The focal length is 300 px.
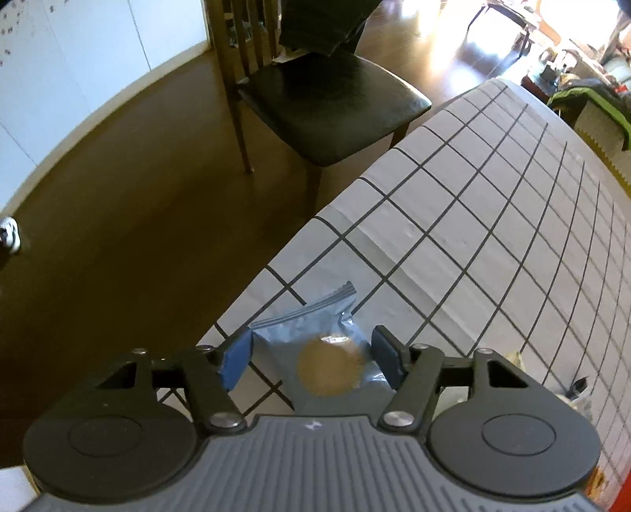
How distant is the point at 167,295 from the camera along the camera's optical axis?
905 mm

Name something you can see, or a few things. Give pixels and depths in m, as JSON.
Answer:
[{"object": "dark chair", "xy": [331, 102], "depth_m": 0.653}, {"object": "blue-grey packet", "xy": [327, 366], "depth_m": 0.135}]

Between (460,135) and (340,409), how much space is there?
25.7cm

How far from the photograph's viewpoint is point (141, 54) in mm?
1026

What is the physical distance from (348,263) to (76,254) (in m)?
1.219

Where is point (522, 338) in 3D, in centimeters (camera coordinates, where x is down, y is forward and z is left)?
(5.8, 17.6, -15.8)

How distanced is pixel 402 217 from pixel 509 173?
14.1 centimetres

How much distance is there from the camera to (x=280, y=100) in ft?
2.135

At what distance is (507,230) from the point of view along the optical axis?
0.678ft

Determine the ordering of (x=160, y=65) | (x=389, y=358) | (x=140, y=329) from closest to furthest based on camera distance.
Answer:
(x=389, y=358), (x=140, y=329), (x=160, y=65)

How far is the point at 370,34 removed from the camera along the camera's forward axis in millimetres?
1673

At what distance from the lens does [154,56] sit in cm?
109.4

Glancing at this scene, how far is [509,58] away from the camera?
6.045 ft

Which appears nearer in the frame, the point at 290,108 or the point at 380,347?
the point at 380,347

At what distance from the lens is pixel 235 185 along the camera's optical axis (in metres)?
1.063

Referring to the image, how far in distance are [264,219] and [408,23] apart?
7.594ft

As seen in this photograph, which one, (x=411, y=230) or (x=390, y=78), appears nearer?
(x=411, y=230)

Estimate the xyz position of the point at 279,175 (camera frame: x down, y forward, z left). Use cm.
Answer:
(-33.3, 108.8, 13.0)
